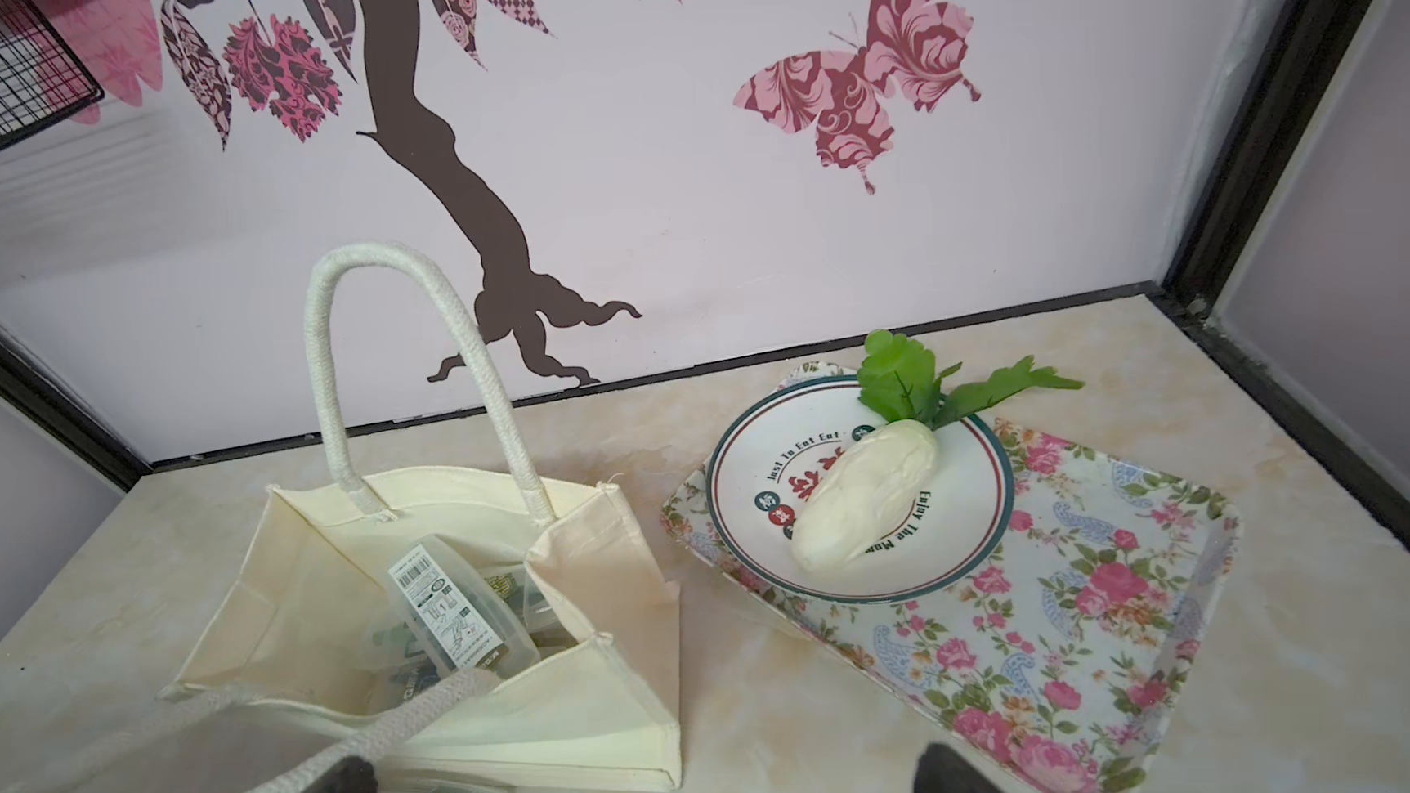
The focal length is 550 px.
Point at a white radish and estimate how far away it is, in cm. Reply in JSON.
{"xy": [864, 499], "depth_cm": 34.3}
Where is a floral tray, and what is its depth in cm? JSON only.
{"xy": [1044, 656], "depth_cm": 30.7}
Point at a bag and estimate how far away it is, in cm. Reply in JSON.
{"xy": [575, 723], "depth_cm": 28.9}
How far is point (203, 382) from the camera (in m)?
0.64
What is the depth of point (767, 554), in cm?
38.1
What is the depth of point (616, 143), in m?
0.47
